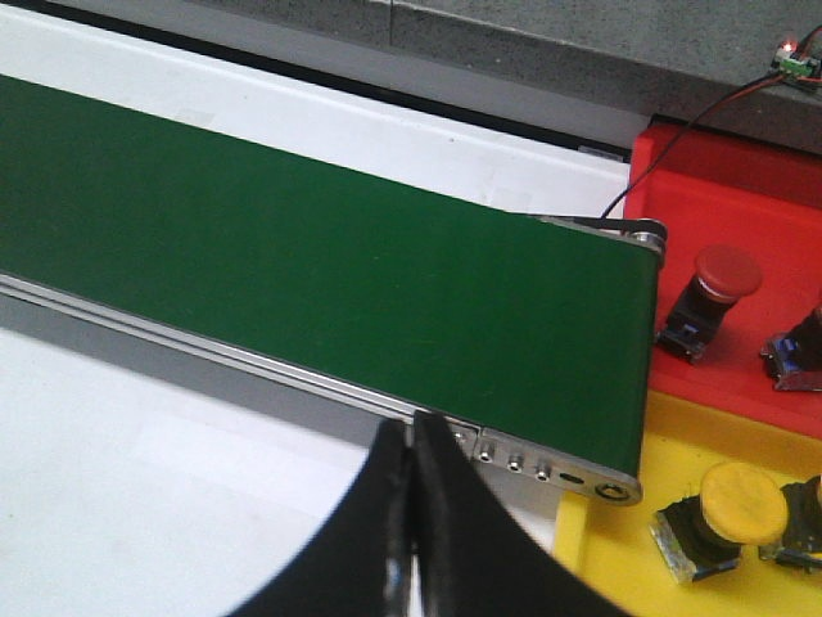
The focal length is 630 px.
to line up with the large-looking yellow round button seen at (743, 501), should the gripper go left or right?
Right.
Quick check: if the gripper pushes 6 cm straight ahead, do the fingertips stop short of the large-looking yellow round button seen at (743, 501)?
Yes.
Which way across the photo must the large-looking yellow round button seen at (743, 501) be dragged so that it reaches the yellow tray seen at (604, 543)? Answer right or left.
Left.
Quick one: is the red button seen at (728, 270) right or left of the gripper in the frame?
Right.
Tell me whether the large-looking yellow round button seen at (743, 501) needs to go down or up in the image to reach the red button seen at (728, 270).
Up.
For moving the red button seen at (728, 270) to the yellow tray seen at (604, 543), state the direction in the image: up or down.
Down.
